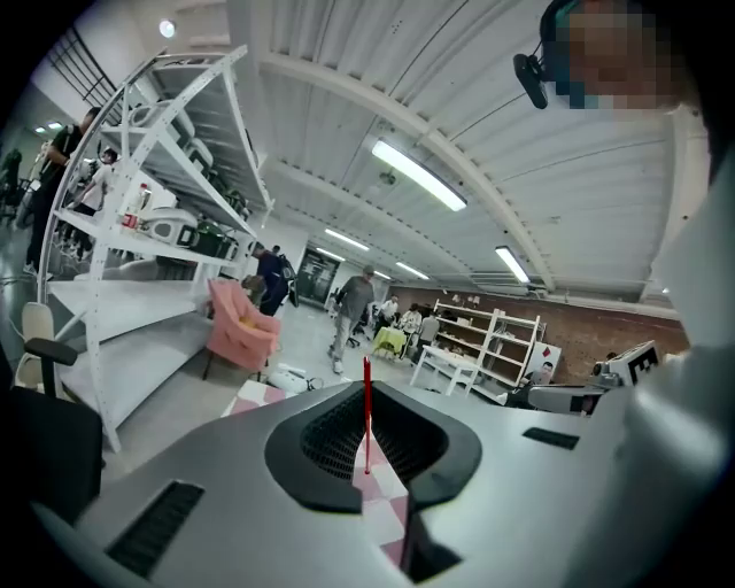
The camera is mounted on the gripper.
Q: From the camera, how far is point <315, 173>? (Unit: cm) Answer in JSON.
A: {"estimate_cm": 268.9}
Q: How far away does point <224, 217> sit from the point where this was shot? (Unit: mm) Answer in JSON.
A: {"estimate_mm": 1326}
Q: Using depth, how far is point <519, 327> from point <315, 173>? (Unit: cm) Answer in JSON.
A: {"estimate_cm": 535.5}
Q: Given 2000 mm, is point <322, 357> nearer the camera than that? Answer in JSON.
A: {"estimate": false}
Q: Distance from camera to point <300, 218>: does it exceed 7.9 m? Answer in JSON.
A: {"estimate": false}
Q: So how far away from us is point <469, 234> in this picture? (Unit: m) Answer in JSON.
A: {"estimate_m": 2.832}
